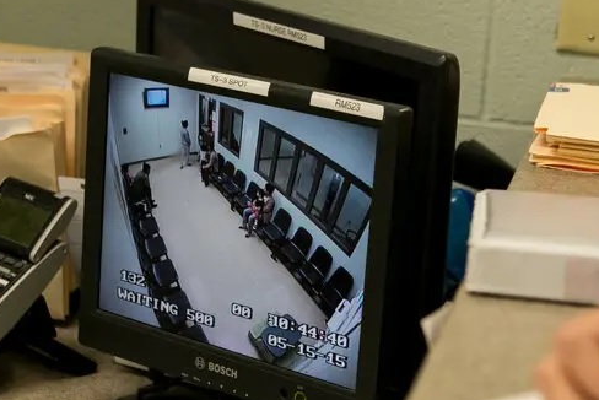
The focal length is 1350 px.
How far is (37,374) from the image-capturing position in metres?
1.61

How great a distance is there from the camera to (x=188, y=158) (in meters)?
1.40

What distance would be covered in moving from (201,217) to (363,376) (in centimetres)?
24

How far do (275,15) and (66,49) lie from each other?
668 millimetres

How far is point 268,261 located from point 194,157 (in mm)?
138

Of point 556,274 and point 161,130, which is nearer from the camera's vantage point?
point 556,274

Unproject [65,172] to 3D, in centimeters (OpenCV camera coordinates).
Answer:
(-30, -4, 172)

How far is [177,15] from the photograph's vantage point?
5.11 ft

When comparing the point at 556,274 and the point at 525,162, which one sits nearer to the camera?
the point at 556,274

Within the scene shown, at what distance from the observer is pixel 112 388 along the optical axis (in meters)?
1.58

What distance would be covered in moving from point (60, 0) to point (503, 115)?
68 cm

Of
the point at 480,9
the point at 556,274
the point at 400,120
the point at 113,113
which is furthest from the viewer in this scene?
the point at 480,9

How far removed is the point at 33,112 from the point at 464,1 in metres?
0.61

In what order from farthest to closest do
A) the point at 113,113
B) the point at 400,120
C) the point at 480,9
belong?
the point at 480,9 → the point at 113,113 → the point at 400,120

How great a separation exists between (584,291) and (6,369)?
35.4 inches

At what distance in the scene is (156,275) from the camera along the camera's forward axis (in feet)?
4.74

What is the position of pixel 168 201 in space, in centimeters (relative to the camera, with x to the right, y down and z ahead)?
(-14, 0, 142)

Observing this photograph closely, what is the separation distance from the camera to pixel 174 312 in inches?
56.6

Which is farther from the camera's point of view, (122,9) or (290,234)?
(122,9)

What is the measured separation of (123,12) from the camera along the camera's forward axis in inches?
78.8

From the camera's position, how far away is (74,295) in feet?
5.84

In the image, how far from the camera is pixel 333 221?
129 cm

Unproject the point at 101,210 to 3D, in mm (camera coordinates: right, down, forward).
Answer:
(-217, 11, 1477)
